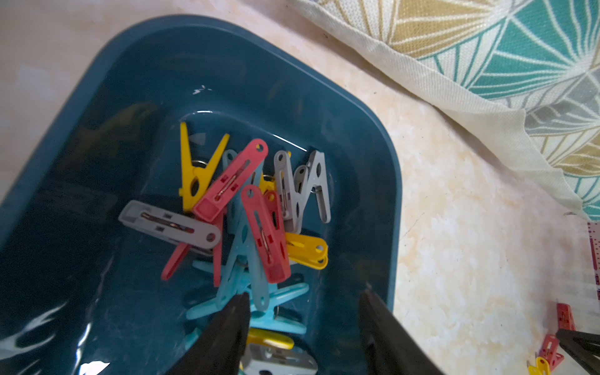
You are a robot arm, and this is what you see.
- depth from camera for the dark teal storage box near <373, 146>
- 14.7 cm
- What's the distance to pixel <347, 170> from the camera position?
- 17.6 cm
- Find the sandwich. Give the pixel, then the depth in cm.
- The camera can't see the sandwich from here.
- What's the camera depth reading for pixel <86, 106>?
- 7.5 cm
